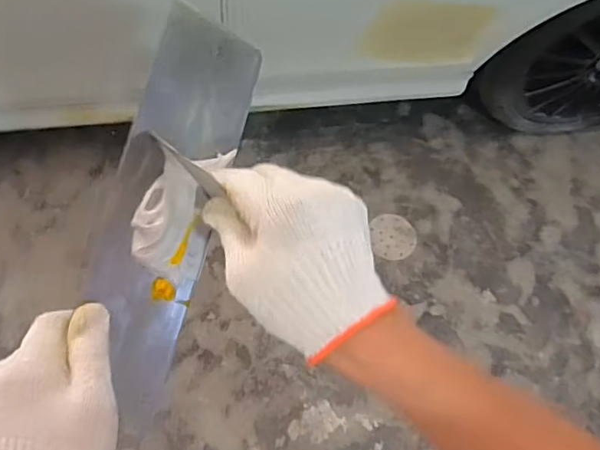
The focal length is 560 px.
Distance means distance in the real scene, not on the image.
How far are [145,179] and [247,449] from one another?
1177 mm

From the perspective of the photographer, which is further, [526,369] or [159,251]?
[526,369]

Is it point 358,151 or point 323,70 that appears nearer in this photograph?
point 323,70

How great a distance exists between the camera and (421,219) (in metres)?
1.67

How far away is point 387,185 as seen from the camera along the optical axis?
1.75 meters

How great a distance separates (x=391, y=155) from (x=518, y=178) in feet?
1.29

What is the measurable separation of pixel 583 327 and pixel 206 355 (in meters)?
1.02

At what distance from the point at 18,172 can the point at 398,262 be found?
1166mm

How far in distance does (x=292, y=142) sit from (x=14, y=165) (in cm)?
86.2

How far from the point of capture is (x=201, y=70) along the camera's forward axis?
0.40 meters

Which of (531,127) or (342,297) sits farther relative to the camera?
(531,127)

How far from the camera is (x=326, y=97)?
1.61m

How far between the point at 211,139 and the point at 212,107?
24 mm

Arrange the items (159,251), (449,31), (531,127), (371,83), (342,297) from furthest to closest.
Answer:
1. (531,127)
2. (371,83)
3. (449,31)
4. (159,251)
5. (342,297)

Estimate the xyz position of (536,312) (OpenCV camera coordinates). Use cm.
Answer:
(63.9, 23.6, 159.6)

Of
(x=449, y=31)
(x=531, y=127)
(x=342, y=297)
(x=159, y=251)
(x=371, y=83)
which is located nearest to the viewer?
(x=342, y=297)

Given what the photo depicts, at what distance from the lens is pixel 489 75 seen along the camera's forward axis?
1.54m

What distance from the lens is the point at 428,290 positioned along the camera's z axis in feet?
5.30

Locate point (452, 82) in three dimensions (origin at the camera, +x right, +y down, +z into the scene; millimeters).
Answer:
(416, -393, 1566)

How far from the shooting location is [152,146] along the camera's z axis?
1.249ft

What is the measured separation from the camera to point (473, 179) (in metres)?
1.76

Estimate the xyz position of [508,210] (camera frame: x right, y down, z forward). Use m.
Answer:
(0.615, -0.045, 1.724)

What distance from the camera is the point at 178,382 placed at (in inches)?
56.38
